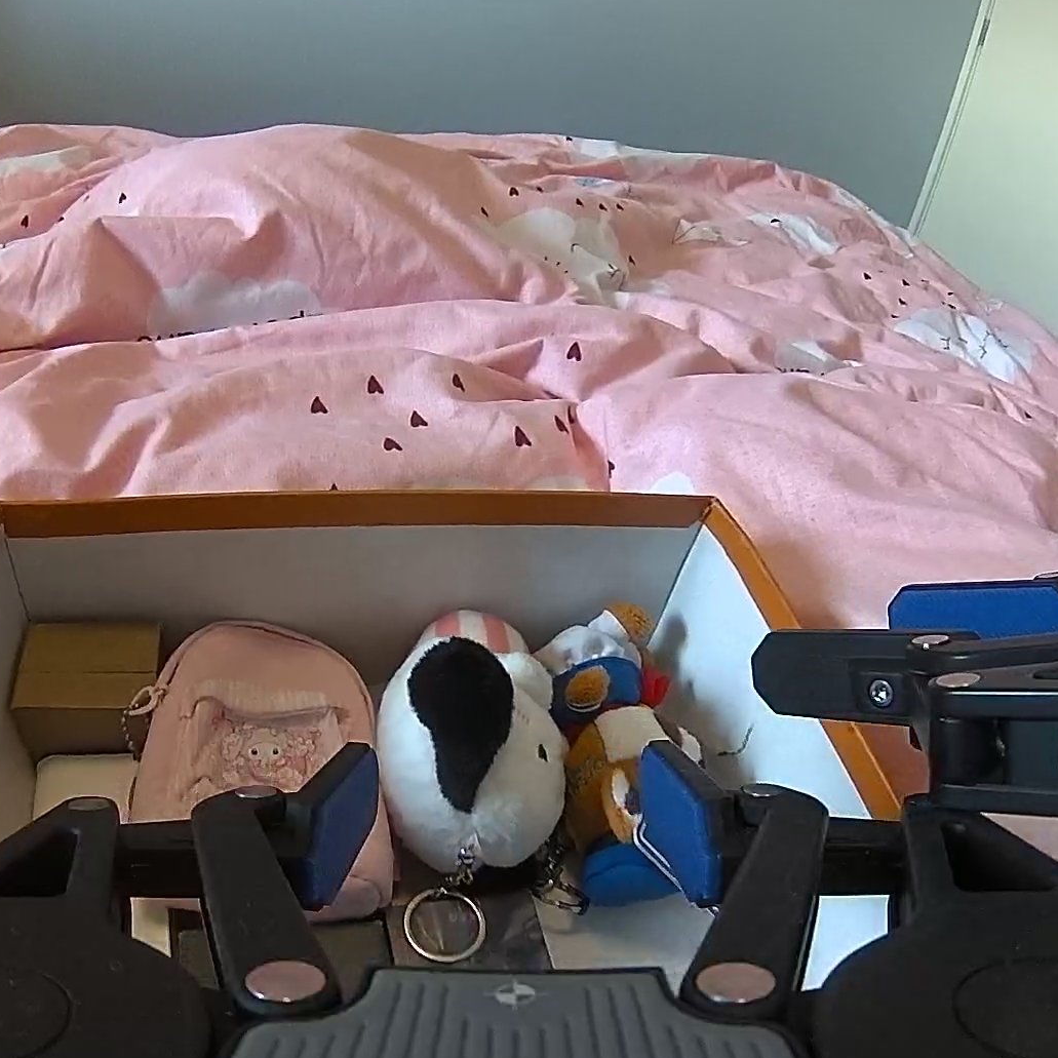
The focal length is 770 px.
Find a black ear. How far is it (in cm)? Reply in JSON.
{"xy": [461, 694], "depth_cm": 24.6}
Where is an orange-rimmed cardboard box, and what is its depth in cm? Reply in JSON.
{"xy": [358, 573], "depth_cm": 29.9}
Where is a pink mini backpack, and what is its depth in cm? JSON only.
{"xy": [250, 703], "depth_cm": 25.8}
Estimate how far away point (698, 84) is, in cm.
176.3
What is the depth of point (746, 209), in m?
1.077
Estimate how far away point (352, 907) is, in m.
0.237
